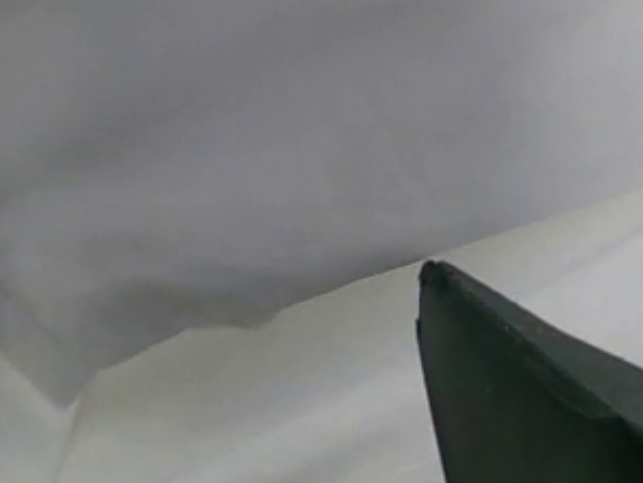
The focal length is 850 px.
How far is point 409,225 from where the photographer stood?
184 millimetres

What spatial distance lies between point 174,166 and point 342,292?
2.05 inches

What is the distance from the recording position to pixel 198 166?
0.155 m

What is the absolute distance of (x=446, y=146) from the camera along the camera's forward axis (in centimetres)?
17.6

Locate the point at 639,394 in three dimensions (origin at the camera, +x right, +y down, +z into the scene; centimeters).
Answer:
(3.2, 1.6, 9.3)

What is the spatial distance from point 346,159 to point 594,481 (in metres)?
0.094

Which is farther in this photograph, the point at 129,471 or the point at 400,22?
the point at 129,471

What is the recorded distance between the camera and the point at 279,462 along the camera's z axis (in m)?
0.208

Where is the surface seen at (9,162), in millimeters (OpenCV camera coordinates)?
(-53, -13, 139)

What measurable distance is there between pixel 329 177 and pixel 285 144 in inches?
0.51

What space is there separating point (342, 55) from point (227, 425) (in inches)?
3.52

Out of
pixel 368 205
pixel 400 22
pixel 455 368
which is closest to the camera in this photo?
pixel 455 368

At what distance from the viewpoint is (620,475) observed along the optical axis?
80 millimetres

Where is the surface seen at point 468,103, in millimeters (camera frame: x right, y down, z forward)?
(29, -28, 172)

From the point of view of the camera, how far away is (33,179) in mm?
143

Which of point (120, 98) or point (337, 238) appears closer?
point (120, 98)

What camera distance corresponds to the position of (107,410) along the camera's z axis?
182mm

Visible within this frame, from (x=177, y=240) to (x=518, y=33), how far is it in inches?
3.04

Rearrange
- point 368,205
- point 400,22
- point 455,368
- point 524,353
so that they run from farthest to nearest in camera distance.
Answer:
point 368,205, point 400,22, point 455,368, point 524,353

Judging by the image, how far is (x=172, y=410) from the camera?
0.615 feet

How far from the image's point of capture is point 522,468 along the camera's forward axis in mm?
104

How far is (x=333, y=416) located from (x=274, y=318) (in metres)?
0.035
